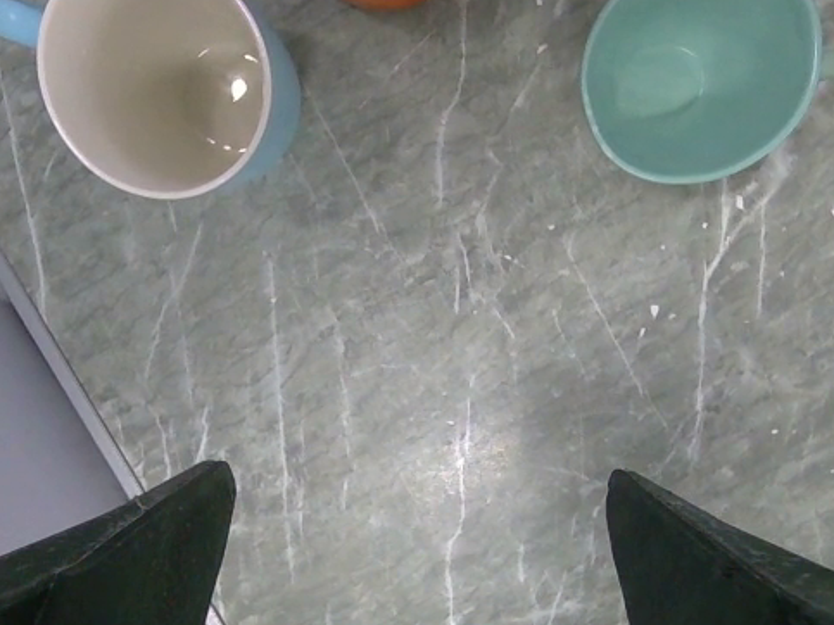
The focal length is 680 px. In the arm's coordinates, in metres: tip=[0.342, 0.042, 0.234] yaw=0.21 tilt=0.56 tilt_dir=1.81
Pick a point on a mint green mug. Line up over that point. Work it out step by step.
Mint green mug: at (703, 64)
Spot straight below the gripper: (439, 302)
Offset right in the picture ~ 0.125 m
Offset up in the picture ~ 0.116 m
Picture right, in the arm's axes = (cos(yaw), sin(yaw)) = (cos(0.21), sin(0.21)) = (0.978, 0.208)
Picture up, in the arm's axes = (-sin(yaw), cos(yaw)) = (-0.208, 0.978)
Move = offset right * picture right + offset up * picture up = 0.125 * (0.978, 0.208) + 0.116 * (-0.208, 0.978) = (0.098, 0.139) m
Target = tip + move = (0.342, 0.042) + (0.098, 0.139) = (0.440, 0.181) m
Distance to move = sqrt(0.098**2 + 0.139**2) = 0.170 m
Lined up before moving (within 0.02 m)? 0.170 >= 0.02, so no
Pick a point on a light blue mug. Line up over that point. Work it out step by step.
Light blue mug: at (170, 85)
Spot straight below the gripper: (439, 302)
Offset right in the picture ~ -0.132 m
Offset up in the picture ~ 0.109 m
Picture right, in the arm's axes = (cos(yaw), sin(yaw)) = (cos(0.21), sin(0.21)) = (0.978, 0.208)
Picture up, in the arm's axes = (-sin(yaw), cos(yaw)) = (-0.208, 0.978)
Move = offset right * picture right + offset up * picture up = -0.132 * (0.978, 0.208) + 0.109 * (-0.208, 0.978) = (-0.152, 0.079) m
Target = tip + move = (0.342, 0.042) + (-0.152, 0.079) = (0.190, 0.121) m
Distance to move = sqrt((-0.152)**2 + 0.079**2) = 0.171 m
Lined up before moving (within 0.02 m)? 0.171 >= 0.02, so no
